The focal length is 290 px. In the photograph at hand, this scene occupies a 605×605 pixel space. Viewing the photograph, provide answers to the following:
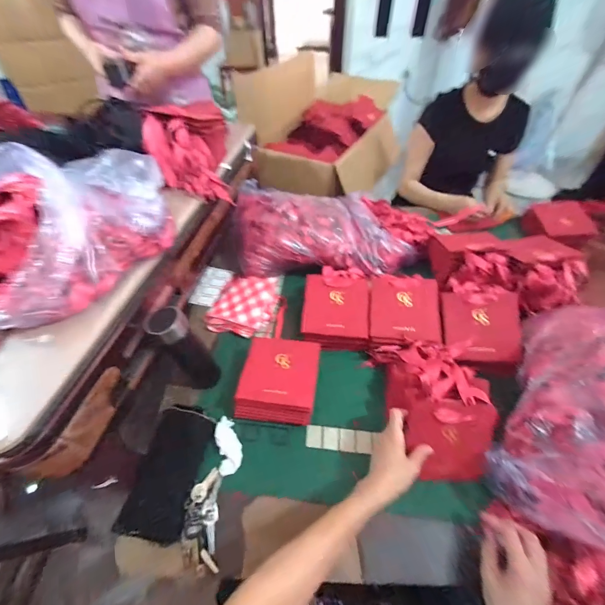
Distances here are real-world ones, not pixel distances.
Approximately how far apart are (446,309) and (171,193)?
2.040ft

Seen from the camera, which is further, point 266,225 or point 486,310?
point 266,225

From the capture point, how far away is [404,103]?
2.161 meters

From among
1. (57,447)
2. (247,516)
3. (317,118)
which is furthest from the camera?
(317,118)

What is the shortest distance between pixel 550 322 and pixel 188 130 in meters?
0.811

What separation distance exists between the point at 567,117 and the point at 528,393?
2306 mm

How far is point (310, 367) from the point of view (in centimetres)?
56.8

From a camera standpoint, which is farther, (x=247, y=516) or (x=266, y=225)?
(x=266, y=225)

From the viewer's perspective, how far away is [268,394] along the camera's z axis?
1.785ft

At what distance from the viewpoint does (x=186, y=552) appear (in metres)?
0.449

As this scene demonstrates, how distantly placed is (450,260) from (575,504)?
18.45 inches

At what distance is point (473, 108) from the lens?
36.30 inches

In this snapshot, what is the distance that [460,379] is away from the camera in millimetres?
507

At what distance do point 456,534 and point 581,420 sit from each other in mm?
254

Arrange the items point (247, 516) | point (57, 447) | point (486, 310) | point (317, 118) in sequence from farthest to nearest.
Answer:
1. point (317, 118)
2. point (486, 310)
3. point (247, 516)
4. point (57, 447)

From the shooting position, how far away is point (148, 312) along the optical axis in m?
0.497

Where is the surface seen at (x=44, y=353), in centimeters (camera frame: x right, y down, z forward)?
(-33.6, 6.7, 37.7)

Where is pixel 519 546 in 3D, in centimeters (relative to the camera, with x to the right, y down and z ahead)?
(28.9, 32.5, 38.7)

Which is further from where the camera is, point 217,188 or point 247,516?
point 217,188

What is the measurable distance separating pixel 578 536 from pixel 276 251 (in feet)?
2.342

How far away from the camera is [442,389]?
0.477 m

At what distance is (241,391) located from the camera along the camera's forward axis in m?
0.544

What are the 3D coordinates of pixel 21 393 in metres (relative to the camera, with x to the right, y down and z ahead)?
(-0.334, 0.108, 0.345)
